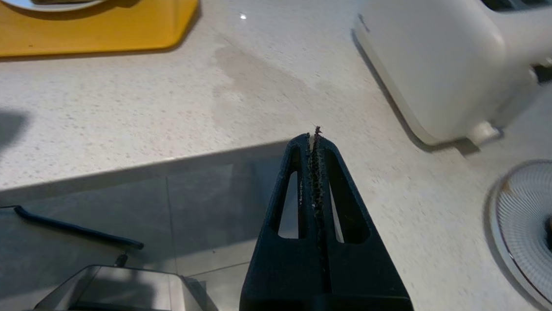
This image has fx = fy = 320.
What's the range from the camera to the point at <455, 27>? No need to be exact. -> The depth of the point at <455, 27> is 29 cm.
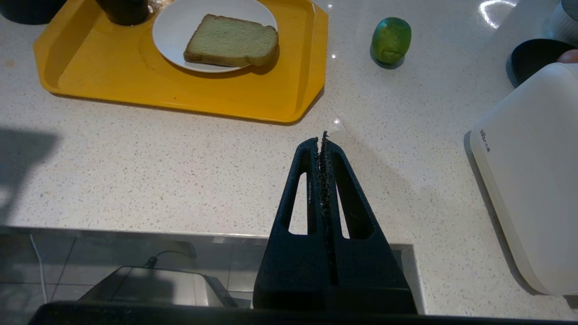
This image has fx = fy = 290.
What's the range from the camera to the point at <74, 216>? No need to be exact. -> The depth of the point at <74, 216> is 34 cm.
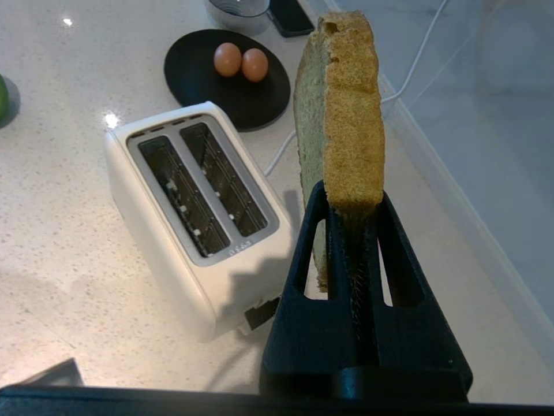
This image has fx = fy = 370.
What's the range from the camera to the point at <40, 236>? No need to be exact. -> The depth of the point at <40, 236> is 46 cm.
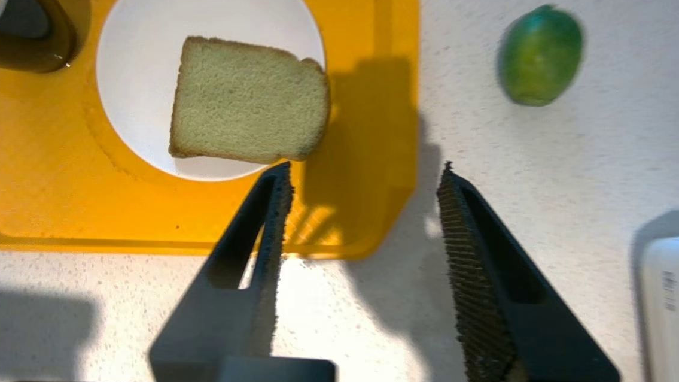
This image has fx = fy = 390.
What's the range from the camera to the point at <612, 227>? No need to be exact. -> The depth of the point at <612, 227> is 39 cm.
